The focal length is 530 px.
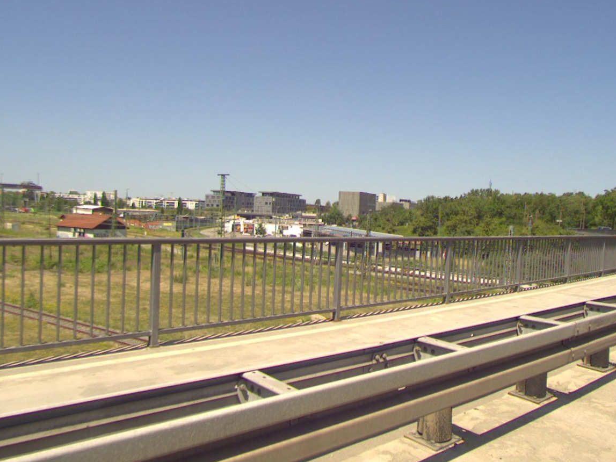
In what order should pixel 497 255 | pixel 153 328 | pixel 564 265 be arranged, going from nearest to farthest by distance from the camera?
pixel 497 255 < pixel 564 265 < pixel 153 328

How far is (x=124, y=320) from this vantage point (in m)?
44.0

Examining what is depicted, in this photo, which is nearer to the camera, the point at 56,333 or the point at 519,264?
the point at 519,264

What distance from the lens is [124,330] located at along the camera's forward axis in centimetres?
4167

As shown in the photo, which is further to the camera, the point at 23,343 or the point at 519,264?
the point at 23,343

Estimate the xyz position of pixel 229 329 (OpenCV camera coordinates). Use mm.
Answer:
(-6162, 7397, 42038)

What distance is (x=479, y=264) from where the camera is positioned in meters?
8.64

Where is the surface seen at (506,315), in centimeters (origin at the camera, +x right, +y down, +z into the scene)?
(272, 111, 724)

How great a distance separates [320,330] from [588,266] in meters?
32.4

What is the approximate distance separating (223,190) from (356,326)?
37.7 metres

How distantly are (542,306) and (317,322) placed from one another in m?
37.8

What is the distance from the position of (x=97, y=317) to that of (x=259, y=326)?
1421cm

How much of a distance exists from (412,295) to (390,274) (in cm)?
60

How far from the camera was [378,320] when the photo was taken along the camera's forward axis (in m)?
47.8

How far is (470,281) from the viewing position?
845cm

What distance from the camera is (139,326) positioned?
42.1 meters

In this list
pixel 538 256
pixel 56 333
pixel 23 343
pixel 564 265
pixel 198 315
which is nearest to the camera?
pixel 538 256

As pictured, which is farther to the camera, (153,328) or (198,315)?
(198,315)

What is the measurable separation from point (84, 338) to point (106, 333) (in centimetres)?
286

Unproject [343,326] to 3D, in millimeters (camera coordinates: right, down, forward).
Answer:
(3014, 7775, 45186)

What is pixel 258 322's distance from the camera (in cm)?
4521

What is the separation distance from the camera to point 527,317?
7187 millimetres

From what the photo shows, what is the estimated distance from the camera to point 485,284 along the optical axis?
8.82 metres
